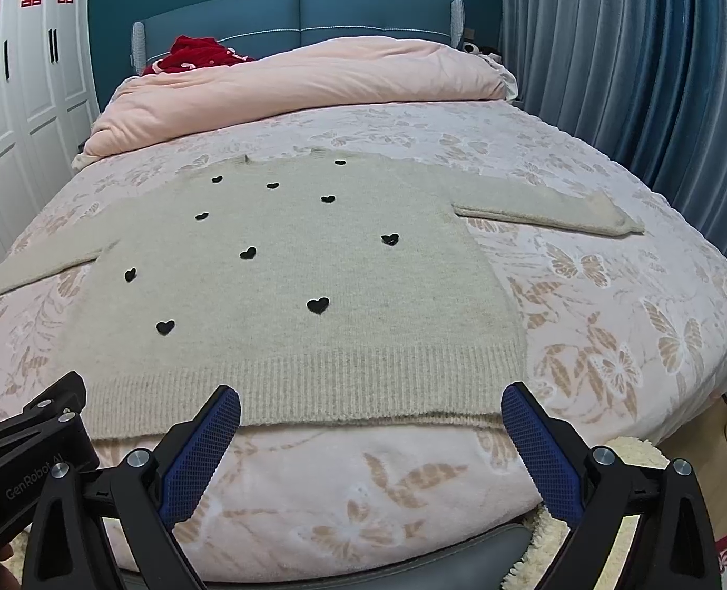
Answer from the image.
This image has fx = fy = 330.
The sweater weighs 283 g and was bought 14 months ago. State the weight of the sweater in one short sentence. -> The sweater weighs 283 g.
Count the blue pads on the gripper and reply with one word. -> Two
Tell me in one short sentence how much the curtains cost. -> I can't tell the price of the curtains from the photo.
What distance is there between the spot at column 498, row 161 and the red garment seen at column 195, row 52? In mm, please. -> 1277 millimeters
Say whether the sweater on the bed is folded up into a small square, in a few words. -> No, it isn't.
